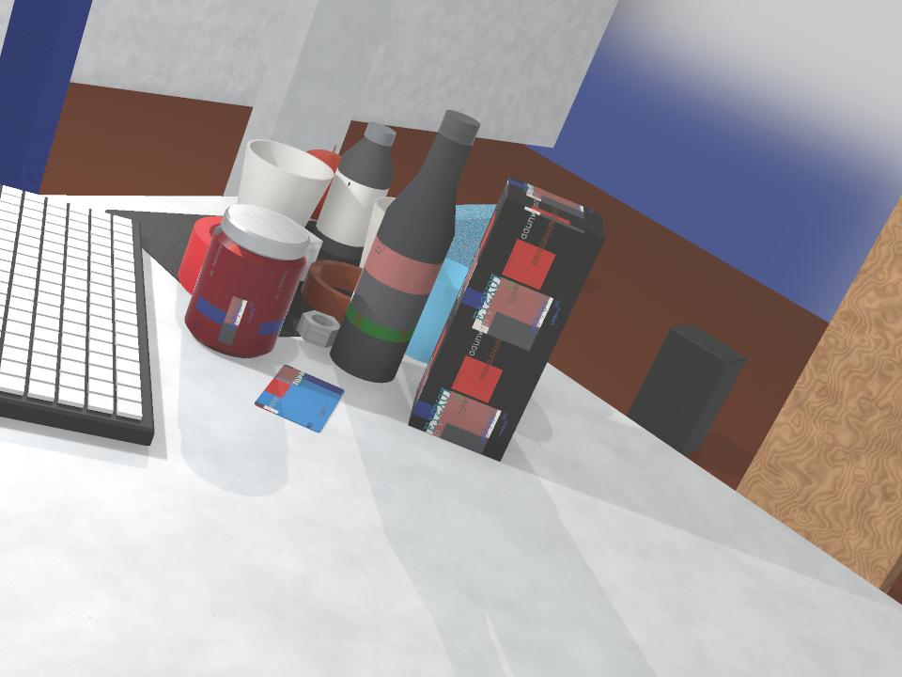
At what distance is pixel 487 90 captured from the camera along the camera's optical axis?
5.851 m

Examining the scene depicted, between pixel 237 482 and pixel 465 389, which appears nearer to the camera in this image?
pixel 237 482

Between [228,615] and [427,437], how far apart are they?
1.053 ft

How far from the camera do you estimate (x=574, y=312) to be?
4.191m

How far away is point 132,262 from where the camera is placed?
1.027m

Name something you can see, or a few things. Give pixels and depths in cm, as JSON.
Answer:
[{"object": "cup", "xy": [282, 183], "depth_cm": 117.9}, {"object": "nut", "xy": [318, 328], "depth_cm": 105.7}]

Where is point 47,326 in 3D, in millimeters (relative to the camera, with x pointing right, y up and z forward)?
(-285, 8, 874)

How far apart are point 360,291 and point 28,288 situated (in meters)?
0.261

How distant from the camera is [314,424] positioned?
0.935 metres

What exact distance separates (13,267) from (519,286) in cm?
38.5

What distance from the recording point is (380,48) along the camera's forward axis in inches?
205.68

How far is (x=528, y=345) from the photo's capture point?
3.161ft

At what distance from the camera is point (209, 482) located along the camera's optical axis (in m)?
0.811

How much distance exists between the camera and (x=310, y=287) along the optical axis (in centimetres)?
113.5

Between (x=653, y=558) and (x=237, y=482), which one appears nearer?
(x=237, y=482)

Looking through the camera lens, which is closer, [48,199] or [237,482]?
[237,482]

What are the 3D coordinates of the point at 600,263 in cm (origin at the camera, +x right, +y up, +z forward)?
(58.8, 29.3, 485.4)

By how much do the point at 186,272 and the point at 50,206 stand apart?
0.131 meters
